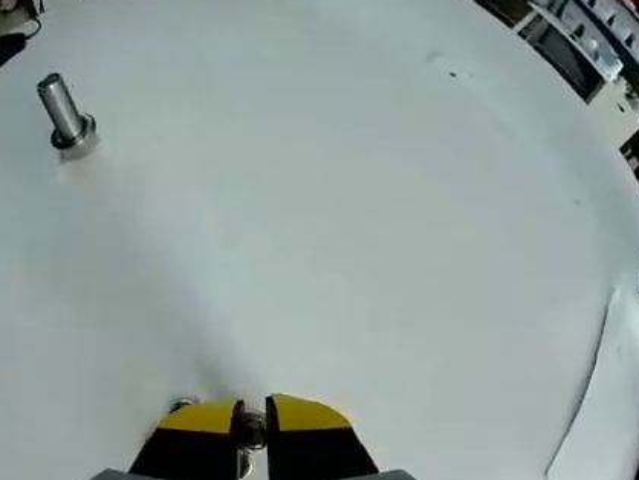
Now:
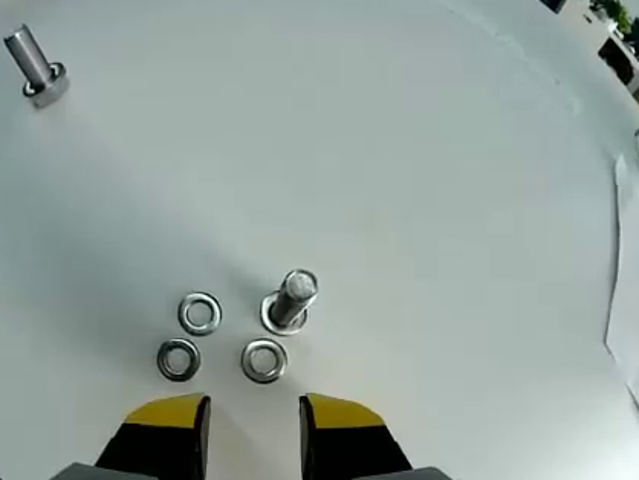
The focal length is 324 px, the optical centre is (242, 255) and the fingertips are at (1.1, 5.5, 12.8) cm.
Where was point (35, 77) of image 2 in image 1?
[65, 130]
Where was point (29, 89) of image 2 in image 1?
[58, 138]
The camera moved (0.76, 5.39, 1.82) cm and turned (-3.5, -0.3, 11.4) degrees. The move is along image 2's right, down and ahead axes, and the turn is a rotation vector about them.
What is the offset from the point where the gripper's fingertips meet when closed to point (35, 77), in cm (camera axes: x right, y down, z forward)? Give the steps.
Match in image 1: (65, 130)
Lens distortion: too large to triangulate
Estimated depth ≈ 16.9 cm
Right of the camera ≈ -14.7 cm
Down from the camera ≈ -12.7 cm
Offset = (right, down, depth) - fingertips = (-14.7, -12.7, 16.9) - (1.1, 5.5, 12.8) = (-15.8, -18.2, 4.1) cm
Between the fingers? no
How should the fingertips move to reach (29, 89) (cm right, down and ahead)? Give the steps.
Match in image 1: (58, 138)
Lens distortion: too large to triangulate
Estimated depth ≈ 17.9 cm
Right of the camera ≈ -15.9 cm
Down from the camera ≈ -12.4 cm
Offset = (right, down, depth) - fingertips = (-15.9, -12.4, 17.9) - (1.1, 5.5, 12.8) = (-17.0, -17.9, 5.1) cm
Between the fingers? no
